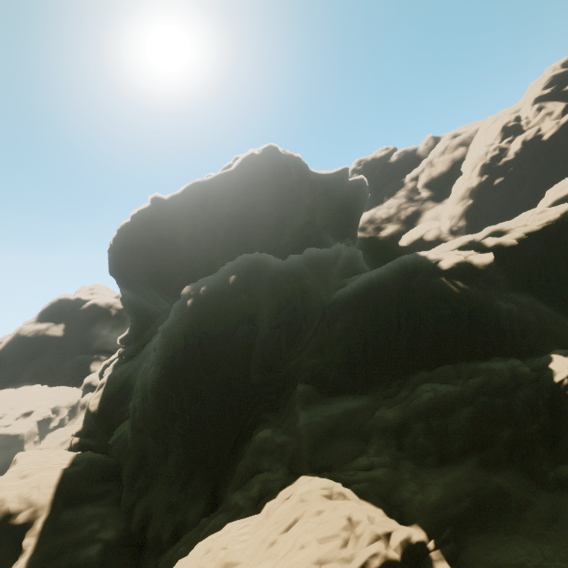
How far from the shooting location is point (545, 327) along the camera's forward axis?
21.1 metres

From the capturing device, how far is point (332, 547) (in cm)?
976

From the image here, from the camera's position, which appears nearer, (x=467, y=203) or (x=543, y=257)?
(x=543, y=257)

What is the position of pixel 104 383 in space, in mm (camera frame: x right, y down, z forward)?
(-27488, 15271, 43438)

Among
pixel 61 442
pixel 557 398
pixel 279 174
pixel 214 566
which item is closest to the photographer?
pixel 214 566

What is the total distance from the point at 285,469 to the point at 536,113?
8305cm

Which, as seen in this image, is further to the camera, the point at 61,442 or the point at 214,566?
the point at 61,442

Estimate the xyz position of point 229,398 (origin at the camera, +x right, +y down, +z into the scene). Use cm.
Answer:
(-481, 1006, 2505)

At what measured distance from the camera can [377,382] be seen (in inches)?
875

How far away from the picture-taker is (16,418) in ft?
204

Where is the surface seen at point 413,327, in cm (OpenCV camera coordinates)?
(1086, 362, 2389)

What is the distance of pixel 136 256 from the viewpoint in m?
45.9

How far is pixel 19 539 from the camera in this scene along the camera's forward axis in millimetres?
23344

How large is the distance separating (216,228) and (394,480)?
122 ft

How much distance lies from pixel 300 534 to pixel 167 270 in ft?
137

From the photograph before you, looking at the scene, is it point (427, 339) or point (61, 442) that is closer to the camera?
point (427, 339)

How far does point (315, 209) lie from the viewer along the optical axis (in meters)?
51.2

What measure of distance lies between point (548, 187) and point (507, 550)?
72899 millimetres

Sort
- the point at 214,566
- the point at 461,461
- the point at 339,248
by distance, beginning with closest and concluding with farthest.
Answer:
the point at 214,566 → the point at 461,461 → the point at 339,248

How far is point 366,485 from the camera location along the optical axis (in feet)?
42.2

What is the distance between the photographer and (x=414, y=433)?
52.4 feet

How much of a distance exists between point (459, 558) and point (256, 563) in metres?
7.49

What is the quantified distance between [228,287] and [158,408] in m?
11.7
